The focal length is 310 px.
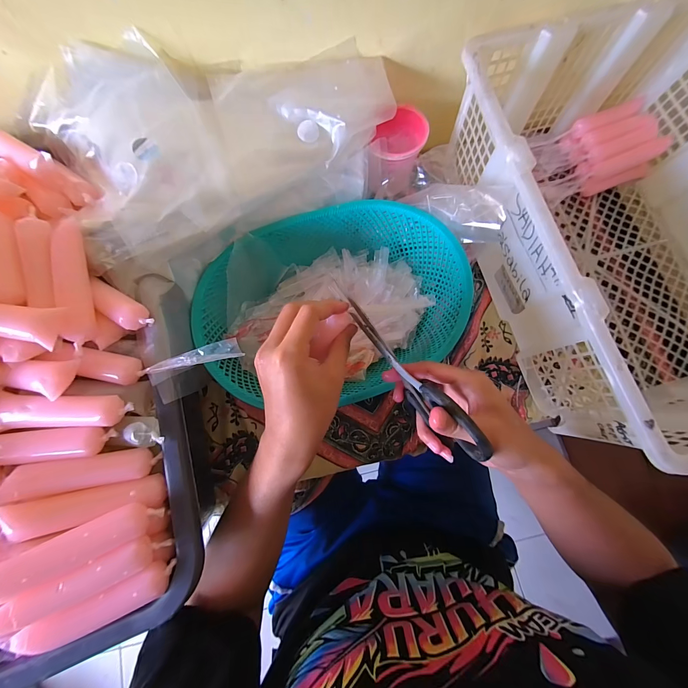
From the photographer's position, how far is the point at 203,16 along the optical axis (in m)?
0.296

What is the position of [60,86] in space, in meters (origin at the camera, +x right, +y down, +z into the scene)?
(-0.283, -0.257, 0.307)

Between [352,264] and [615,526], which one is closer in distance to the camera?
[615,526]

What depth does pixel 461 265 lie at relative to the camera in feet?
1.163

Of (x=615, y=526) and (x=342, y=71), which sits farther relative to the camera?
(x=342, y=71)

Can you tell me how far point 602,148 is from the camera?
18.12 inches

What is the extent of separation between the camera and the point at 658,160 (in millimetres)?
481

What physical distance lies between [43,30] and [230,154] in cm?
17.8

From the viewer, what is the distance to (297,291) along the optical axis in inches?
16.75

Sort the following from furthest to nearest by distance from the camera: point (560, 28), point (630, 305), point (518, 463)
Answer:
point (630, 305)
point (560, 28)
point (518, 463)

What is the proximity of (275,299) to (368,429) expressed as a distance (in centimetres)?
21.7

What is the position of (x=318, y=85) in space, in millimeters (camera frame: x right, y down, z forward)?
(-29, -296, 351)

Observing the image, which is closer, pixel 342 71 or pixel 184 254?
pixel 184 254

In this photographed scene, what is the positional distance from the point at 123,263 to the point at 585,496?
472 mm

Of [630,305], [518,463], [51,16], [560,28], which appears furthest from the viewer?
[630,305]

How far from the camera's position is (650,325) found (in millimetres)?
435

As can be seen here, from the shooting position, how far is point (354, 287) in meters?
0.410

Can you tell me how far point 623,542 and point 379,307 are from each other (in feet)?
1.111

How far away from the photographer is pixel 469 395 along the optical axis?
262mm

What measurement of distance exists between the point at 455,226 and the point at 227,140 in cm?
27.1

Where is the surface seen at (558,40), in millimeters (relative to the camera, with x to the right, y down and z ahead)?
(252, -357, 361)

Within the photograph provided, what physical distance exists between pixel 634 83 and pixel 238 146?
593 millimetres

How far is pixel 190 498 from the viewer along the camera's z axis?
260 mm
